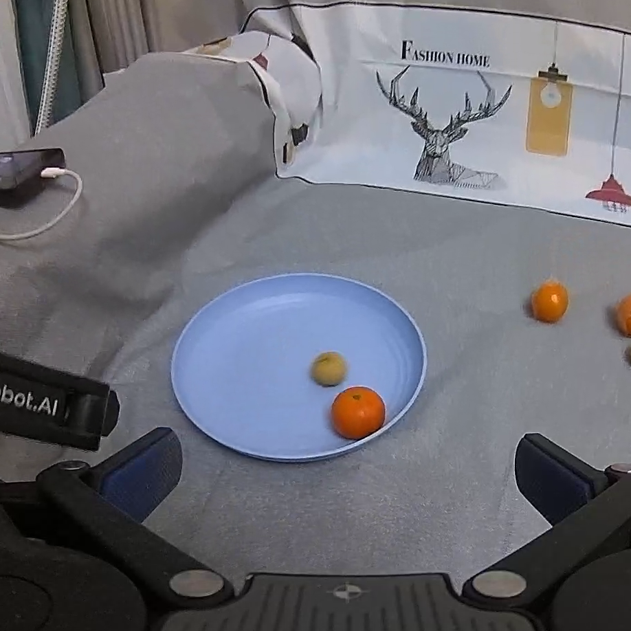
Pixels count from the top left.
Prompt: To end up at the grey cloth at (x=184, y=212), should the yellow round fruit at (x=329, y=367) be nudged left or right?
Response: left

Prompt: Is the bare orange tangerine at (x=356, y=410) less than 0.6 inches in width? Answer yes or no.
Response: No.

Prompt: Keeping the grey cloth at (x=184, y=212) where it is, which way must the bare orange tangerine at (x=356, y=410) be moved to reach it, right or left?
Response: left

